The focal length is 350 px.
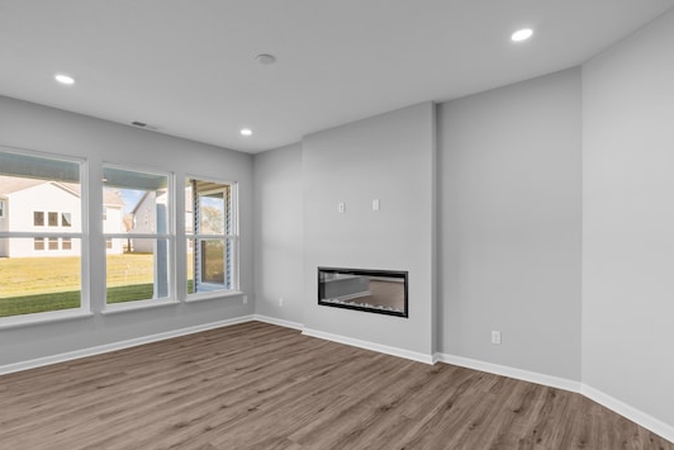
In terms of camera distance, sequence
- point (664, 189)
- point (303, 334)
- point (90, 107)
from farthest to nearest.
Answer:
point (303, 334), point (90, 107), point (664, 189)

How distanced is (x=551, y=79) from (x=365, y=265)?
8.55ft

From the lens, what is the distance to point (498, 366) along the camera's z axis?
346 centimetres

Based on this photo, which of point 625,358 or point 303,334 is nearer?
point 625,358

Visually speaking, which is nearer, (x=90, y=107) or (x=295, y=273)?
(x=90, y=107)

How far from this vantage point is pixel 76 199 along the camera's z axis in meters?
4.02

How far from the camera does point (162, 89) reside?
339 cm

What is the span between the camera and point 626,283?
8.90ft

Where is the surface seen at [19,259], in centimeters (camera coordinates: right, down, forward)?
(-346, 37, 363)

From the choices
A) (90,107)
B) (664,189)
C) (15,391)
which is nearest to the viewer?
(664,189)

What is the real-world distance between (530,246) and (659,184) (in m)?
1.04

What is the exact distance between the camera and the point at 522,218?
11.1 feet

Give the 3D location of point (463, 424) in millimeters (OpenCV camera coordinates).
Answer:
(886, 1412, 2484)

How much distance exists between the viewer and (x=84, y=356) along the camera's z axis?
12.6 ft

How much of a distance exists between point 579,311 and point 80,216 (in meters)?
5.25

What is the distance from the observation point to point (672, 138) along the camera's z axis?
95.9 inches

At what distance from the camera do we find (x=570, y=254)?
315cm

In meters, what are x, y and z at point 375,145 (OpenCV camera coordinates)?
(0.45, -0.95, 4.30)

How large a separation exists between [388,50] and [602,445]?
3083 millimetres

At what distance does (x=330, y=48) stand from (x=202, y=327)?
13.6ft

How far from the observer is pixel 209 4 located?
86.5 inches

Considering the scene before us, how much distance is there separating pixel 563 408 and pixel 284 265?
153 inches
